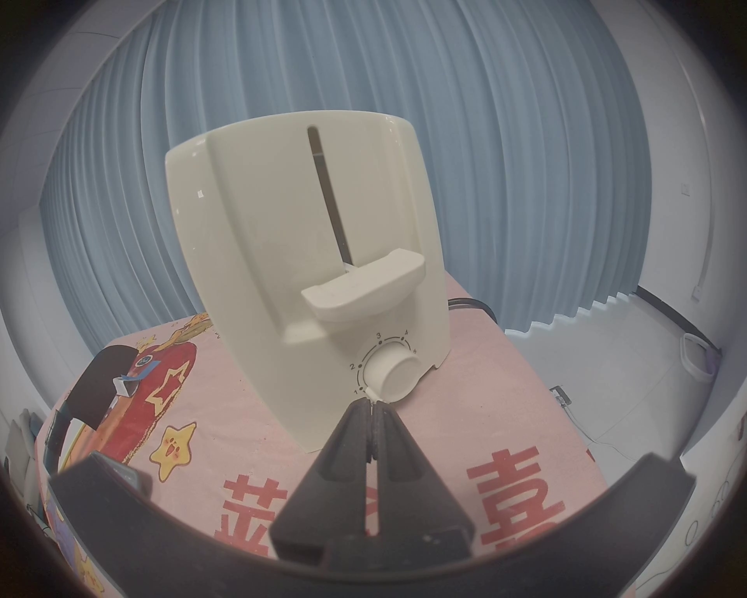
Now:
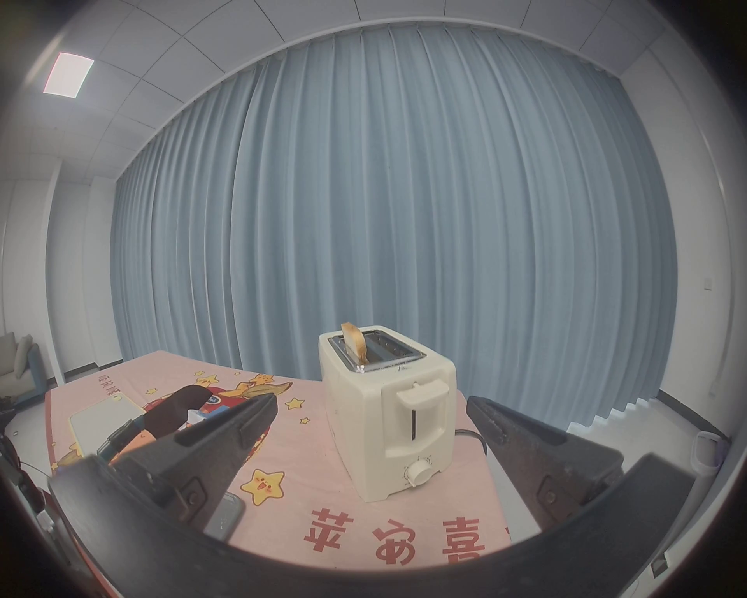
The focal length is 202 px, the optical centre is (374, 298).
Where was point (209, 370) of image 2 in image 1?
[150, 333]
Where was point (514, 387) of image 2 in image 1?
[495, 279]
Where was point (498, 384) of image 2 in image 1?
[477, 277]
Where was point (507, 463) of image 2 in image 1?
on the gripper
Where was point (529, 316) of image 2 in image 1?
[501, 198]
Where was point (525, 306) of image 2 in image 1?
[495, 187]
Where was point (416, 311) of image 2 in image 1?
hidden
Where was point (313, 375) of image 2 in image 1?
hidden
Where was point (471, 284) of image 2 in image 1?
[430, 165]
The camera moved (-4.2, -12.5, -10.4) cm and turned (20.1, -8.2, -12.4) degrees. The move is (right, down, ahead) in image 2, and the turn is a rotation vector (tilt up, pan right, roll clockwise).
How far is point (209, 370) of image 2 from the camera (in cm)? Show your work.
In image 1: (150, 333)
Lens distortion: too large to triangulate
Depth ≈ 51.0 cm
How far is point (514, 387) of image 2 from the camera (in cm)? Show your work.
In image 1: (495, 279)
Lens distortion: too large to triangulate
Depth ≈ 88.6 cm
